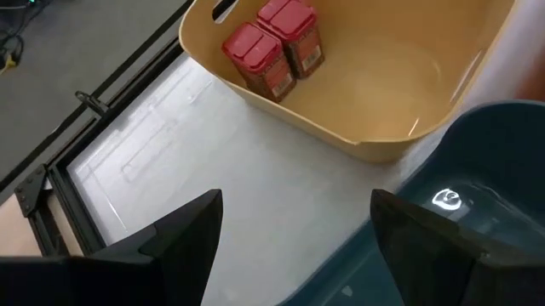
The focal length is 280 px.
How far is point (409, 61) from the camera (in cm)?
34.0
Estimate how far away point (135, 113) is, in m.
0.43
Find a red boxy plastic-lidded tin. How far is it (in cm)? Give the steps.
Location: (252, 48)
Endpoints: (238, 27), (285, 95)
Size in the image = sqrt((285 - 238)^2 + (95 - 27)^2) = 83 px
Physical size ≈ 9.9 cm
Distance = focal length * physical size / size in the image = 280 * 9.9 / 83 = 33.4 cm
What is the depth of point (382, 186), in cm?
30.4
